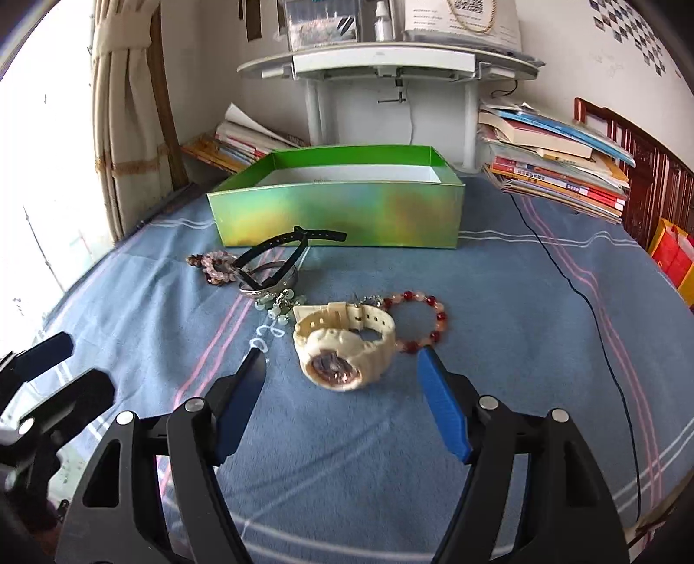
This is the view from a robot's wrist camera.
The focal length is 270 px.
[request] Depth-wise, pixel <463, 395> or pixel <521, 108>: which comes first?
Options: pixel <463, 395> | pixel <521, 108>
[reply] pixel <463, 395>
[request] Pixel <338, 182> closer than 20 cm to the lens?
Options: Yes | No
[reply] No
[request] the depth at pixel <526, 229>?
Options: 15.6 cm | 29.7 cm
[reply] 29.7 cm
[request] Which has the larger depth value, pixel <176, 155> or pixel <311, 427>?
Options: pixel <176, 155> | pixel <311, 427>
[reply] pixel <176, 155>
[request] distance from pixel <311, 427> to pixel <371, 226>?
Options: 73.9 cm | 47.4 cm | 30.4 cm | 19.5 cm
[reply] 19.5 cm
